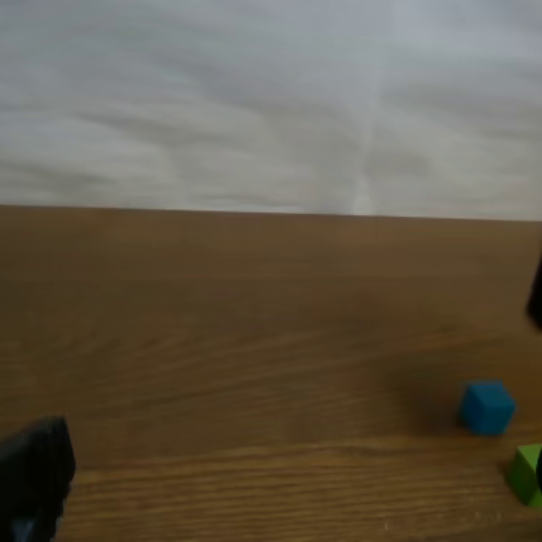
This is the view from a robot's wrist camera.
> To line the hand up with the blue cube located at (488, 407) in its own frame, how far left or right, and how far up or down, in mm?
To line the gripper up with the blue cube located at (488, 407) in its own frame, it should move 120 mm right and 163 mm down.
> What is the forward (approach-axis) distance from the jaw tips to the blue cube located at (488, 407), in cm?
20.0 cm along the approach axis.
